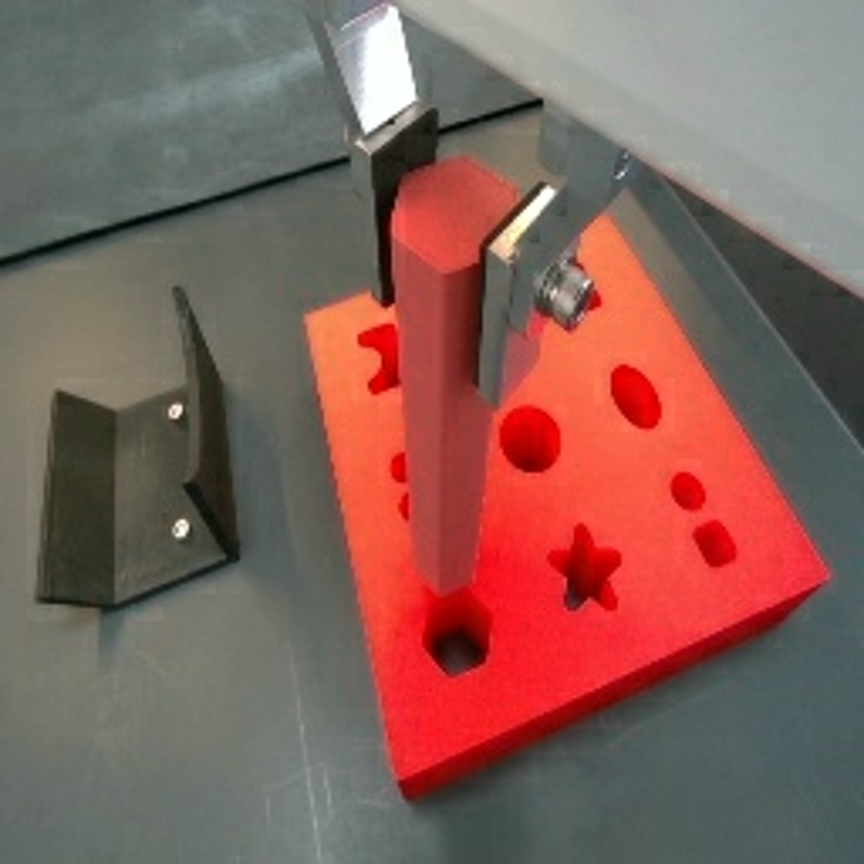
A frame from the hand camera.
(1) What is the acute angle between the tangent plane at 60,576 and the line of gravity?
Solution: 38°
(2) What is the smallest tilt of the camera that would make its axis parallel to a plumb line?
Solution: 35°
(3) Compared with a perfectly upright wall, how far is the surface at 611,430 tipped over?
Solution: 90°
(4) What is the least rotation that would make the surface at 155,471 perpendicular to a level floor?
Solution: 89°
